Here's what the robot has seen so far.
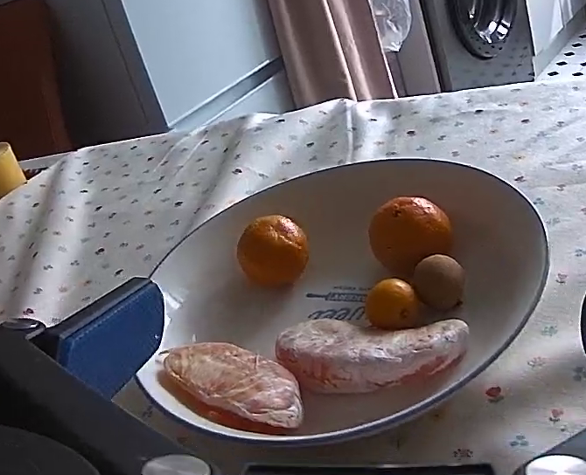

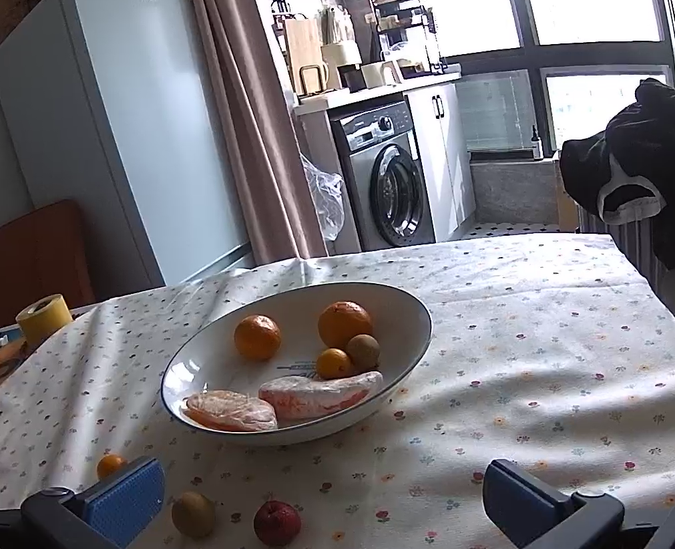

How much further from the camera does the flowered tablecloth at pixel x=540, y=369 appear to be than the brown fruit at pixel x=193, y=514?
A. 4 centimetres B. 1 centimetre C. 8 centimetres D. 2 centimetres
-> C
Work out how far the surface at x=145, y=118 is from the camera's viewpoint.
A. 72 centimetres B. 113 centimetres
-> B
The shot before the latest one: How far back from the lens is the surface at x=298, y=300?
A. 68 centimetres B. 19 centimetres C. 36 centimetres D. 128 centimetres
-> C
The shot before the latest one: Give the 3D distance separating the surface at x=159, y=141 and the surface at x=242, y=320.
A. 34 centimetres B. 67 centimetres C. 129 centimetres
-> A
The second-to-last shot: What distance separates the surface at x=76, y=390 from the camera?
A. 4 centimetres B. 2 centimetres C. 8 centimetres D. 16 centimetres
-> C
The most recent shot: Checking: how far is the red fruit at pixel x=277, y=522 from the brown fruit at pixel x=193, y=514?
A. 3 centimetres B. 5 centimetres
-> B
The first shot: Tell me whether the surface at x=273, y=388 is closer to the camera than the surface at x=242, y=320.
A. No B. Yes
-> B
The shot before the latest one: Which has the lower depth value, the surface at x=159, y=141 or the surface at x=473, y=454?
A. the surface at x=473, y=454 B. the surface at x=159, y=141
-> A
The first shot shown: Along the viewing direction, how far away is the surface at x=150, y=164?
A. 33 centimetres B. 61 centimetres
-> B
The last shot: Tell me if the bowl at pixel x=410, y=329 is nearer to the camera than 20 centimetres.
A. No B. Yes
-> A
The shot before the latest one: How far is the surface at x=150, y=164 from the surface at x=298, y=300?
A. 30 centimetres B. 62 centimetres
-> A
